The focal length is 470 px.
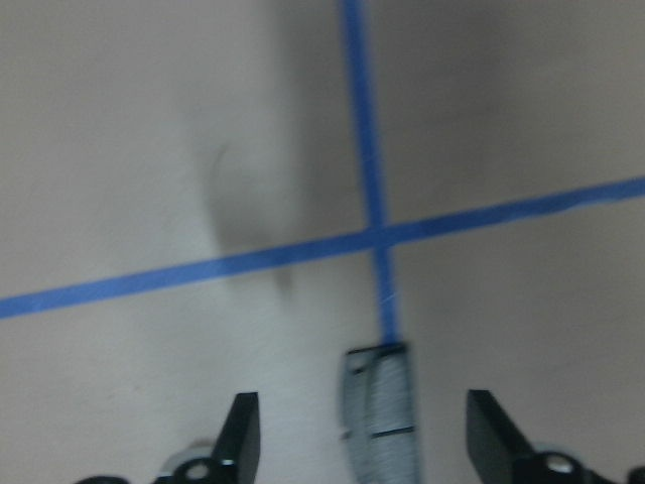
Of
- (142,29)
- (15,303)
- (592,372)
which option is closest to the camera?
(142,29)

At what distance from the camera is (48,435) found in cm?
23.1

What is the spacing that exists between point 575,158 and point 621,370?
0.388 feet

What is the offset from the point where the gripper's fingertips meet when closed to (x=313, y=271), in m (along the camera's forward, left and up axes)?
(0.064, 0.018, 0.044)

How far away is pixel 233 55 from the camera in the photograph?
0.20 meters

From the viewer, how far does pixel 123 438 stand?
0.23m

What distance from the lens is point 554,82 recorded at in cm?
21.4

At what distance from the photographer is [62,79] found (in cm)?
19.6

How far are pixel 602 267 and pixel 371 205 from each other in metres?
0.12

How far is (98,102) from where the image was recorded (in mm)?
200

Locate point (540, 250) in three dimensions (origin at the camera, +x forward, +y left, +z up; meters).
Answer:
(0.231, -0.106, -0.003)

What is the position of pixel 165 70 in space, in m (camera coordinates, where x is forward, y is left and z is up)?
(0.199, 0.068, 0.074)

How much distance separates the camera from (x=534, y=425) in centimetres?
25.2

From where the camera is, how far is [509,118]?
0.22 meters

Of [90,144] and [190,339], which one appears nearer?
[90,144]

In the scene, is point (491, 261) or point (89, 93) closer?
point (89, 93)

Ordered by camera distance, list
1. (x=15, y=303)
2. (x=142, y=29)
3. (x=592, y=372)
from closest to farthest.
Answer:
(x=142, y=29) < (x=15, y=303) < (x=592, y=372)

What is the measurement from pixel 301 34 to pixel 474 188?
10.4 cm

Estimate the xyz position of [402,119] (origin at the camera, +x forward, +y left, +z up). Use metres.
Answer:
(0.212, -0.035, 0.056)

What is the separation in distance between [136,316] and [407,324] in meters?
0.13

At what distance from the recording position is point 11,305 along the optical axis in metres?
0.21

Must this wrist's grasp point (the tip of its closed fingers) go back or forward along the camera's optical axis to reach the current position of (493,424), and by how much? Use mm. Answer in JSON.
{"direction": "back", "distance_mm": 32}

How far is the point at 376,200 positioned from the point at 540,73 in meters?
0.09

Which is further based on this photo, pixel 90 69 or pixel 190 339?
pixel 190 339

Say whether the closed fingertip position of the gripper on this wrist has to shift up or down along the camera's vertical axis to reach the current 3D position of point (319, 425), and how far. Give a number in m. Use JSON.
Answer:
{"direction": "down", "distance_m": 0.036}

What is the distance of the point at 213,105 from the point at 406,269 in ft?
0.38

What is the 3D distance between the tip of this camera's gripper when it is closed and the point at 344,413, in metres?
0.09
